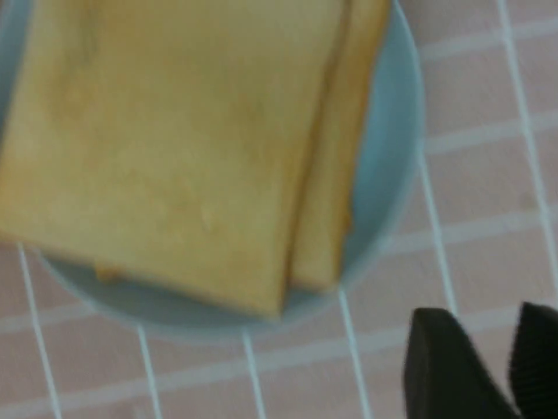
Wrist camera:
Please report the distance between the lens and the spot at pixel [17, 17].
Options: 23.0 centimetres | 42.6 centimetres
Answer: 23.0 centimetres
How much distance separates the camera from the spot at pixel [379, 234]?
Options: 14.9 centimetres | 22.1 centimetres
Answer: 22.1 centimetres
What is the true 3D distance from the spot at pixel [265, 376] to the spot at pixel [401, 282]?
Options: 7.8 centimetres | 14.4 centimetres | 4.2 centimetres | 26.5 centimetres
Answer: 7.8 centimetres
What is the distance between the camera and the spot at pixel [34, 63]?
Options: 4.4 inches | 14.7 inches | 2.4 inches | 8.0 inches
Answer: 8.0 inches
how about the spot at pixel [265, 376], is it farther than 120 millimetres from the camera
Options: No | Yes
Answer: Yes
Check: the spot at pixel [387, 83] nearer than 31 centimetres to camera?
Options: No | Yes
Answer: Yes
